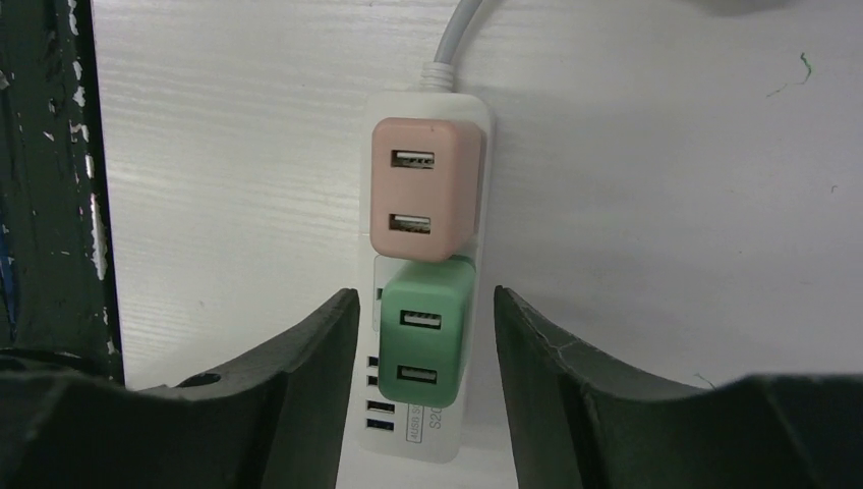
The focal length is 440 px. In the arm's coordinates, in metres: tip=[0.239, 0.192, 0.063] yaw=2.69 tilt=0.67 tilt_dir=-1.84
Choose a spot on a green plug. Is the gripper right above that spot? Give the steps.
Green plug: at (426, 295)
Where the gripper would land: (424, 295)
Gap right in the image: about 0.004 m
Gap up in the image: about 0.008 m
Image right, in the arm's axes = (cos(yaw), sin(yaw)) = (cos(2.69), sin(2.69)) = (-0.900, 0.436)
Image up, in the arm's axes = (-sin(yaw), cos(yaw)) = (-0.436, -0.900)
Move = gap right * image right + gap up * image up = 0.004 * (-0.900, 0.436) + 0.008 * (-0.436, -0.900) = (-0.007, -0.005) m
Goal = tip + move = (0.239, 0.192) + (-0.007, -0.005) = (0.232, 0.187) m
Distance to move = sqrt((-0.007)^2 + (-0.005)^2) = 0.009 m
Lined up (within 0.02 m)? 0.009 < 0.02, so yes
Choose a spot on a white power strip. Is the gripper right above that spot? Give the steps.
White power strip: at (420, 433)
Where the gripper would land: (424, 295)
Gap right in the image: about -0.006 m
Gap up in the image: about -0.074 m
Image right, in the arm's axes = (cos(yaw), sin(yaw)) = (cos(2.69), sin(2.69)) = (-0.900, 0.436)
Image up, in the arm's axes = (-sin(yaw), cos(yaw)) = (-0.436, -0.900)
Move = gap right * image right + gap up * image up = -0.006 * (-0.900, 0.436) + (-0.074) * (-0.436, -0.900) = (0.038, 0.064) m
Goal = tip + move = (0.239, 0.192) + (0.038, 0.064) = (0.277, 0.256) m
Distance to move = sqrt(0.038^2 + 0.064^2) = 0.074 m
Lined up (within 0.02 m)? 0.074 >= 0.02, so no
